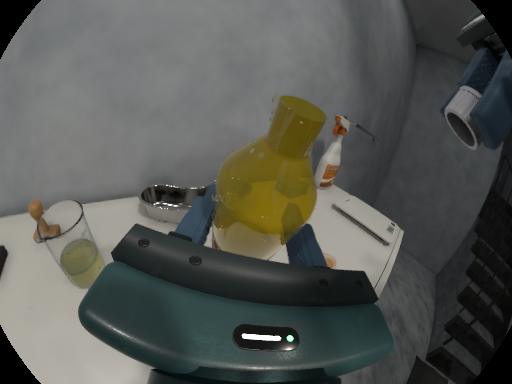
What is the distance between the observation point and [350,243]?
1.138ft

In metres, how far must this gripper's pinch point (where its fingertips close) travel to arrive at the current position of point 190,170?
0.283

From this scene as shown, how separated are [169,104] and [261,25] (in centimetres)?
28.8

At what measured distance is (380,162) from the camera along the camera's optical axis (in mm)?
1447

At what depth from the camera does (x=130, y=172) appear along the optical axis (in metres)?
0.296

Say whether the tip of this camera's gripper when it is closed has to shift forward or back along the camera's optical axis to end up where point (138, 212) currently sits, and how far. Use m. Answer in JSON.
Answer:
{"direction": "forward", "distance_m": 0.132}

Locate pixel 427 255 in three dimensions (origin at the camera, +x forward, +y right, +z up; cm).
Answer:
(143.9, 236.5, -87.6)

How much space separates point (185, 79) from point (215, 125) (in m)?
0.126

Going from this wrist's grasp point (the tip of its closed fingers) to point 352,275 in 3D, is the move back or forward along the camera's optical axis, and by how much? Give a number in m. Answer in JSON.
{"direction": "back", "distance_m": 0.086}

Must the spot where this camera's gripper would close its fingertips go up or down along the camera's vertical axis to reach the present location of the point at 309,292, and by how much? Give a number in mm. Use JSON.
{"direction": "down", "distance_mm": 27}

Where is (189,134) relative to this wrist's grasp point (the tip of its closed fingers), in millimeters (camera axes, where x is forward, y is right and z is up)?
(187, -140, 133)

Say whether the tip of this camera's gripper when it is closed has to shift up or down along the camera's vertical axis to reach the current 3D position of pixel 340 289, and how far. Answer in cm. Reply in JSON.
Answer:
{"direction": "down", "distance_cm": 3.0}

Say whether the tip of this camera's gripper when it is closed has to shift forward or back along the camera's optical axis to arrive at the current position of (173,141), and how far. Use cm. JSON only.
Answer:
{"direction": "forward", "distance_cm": 17.3}

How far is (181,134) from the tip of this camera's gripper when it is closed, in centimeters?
26.9

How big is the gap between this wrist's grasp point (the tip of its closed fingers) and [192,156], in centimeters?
27.5

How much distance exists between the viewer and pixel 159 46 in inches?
8.03

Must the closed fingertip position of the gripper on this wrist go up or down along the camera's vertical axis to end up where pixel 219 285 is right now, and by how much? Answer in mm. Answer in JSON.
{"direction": "down", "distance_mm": 20}

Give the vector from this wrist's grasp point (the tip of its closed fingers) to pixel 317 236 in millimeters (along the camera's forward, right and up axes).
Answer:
(198, 134, -86)

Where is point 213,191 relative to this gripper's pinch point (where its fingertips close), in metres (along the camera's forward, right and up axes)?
(-0.024, -0.030, 0.010)

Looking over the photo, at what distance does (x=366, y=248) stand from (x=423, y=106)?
97.64 inches
